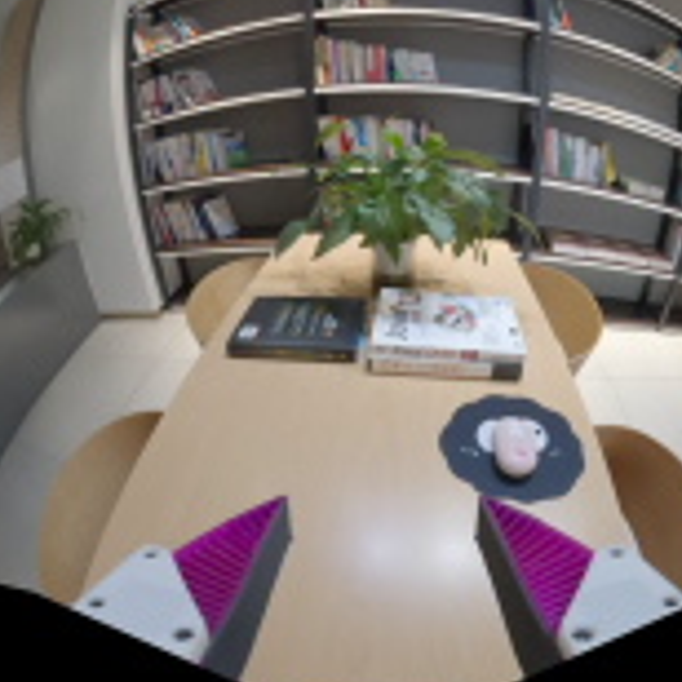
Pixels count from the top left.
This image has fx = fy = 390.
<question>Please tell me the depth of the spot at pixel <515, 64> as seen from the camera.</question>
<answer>150.6 centimeters</answer>
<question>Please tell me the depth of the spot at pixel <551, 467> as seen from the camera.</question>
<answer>46.3 centimeters</answer>
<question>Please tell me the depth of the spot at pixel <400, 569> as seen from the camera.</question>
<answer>37.8 centimeters</answer>
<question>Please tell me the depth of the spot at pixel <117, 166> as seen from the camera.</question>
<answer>181.2 centimeters</answer>
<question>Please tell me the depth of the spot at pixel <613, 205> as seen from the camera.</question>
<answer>185.7 centimeters</answer>
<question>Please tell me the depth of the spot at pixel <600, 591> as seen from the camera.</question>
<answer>6.7 centimeters</answer>
